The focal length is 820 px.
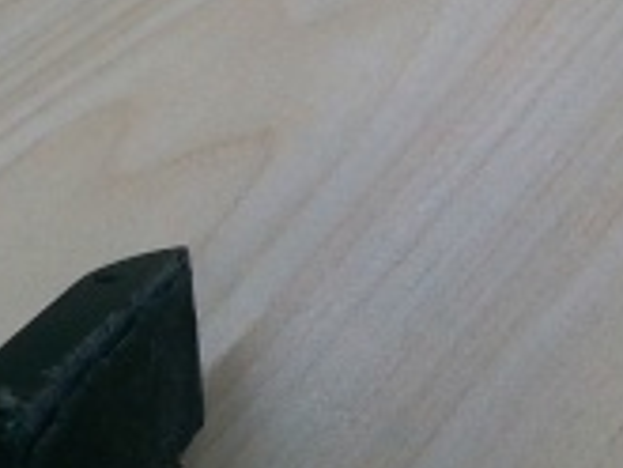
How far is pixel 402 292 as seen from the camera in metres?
0.111

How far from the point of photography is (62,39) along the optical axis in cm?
14.1

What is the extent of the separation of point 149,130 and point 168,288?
0.052 meters

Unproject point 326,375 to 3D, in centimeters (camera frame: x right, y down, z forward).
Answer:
(0.2, 1.8, 10.7)

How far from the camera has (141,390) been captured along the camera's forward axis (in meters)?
0.078

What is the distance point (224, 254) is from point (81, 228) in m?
0.021

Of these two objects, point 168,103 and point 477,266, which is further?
point 168,103

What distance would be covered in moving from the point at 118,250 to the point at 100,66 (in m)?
0.034

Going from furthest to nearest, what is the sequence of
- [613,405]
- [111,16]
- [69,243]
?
[111,16]
[69,243]
[613,405]

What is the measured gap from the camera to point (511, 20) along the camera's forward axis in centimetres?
13.1

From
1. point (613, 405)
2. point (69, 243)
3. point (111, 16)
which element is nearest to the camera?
point (613, 405)

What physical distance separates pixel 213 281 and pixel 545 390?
4.7cm

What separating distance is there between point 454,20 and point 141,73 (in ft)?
0.166

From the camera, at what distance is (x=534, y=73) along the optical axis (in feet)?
0.411

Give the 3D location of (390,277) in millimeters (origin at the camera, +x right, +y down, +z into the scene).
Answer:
(11, 6, 112)

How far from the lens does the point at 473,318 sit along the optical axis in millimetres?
108

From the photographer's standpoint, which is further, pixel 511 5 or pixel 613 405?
pixel 511 5

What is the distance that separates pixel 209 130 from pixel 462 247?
0.043 m

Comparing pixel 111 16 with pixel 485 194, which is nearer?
pixel 485 194

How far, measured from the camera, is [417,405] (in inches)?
4.07

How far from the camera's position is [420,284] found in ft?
0.364

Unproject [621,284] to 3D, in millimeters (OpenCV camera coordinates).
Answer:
(42, 7, 107)

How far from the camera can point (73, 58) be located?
0.138 m
